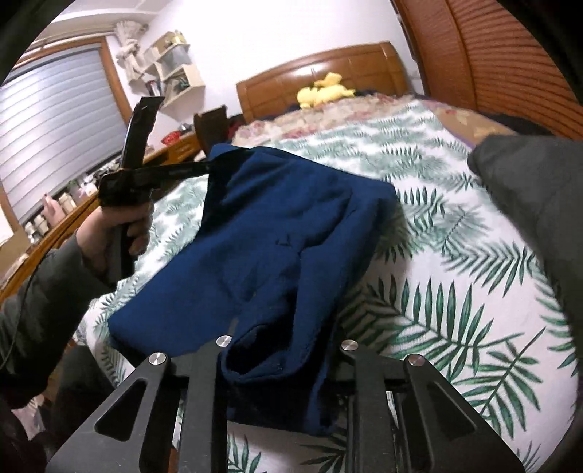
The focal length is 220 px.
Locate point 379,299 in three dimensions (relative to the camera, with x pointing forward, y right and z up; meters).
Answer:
(0.172, 0.079, -0.048)

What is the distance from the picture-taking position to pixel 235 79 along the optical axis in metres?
1.707

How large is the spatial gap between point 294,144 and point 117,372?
34.96 inches

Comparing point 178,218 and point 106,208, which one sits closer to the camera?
point 106,208

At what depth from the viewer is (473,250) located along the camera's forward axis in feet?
0.542

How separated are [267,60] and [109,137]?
159.2 centimetres

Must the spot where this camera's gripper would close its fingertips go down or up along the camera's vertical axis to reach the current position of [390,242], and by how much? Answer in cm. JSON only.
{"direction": "up", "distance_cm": 3.6}

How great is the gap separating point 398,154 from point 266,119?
1536 mm

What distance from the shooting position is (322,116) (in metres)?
1.294

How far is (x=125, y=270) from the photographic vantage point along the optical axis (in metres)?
0.223

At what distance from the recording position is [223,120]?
157.5cm

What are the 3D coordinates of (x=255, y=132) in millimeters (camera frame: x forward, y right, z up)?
(1528, -219, 818)

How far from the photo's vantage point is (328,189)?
249 millimetres

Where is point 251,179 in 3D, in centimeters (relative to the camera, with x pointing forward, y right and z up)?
(27.8, -4.3, 7.9)

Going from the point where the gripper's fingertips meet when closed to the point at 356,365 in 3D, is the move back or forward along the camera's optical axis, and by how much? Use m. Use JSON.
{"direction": "back", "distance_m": 0.059}

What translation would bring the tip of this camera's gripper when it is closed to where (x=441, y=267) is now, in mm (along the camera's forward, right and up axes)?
(41, 144, 12)

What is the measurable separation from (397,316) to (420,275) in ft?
0.164

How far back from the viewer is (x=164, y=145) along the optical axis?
5.991 ft

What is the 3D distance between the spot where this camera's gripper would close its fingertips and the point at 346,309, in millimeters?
71

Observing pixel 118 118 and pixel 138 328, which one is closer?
pixel 138 328

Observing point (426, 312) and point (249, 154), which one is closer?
point (426, 312)

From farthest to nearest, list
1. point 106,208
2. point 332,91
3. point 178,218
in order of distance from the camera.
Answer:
1. point 332,91
2. point 178,218
3. point 106,208

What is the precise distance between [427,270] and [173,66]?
2.535m

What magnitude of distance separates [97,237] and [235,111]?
2.181m

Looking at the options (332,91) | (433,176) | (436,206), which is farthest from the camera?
(332,91)

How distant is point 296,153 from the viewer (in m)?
0.698

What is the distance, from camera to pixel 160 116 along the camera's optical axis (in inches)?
73.16
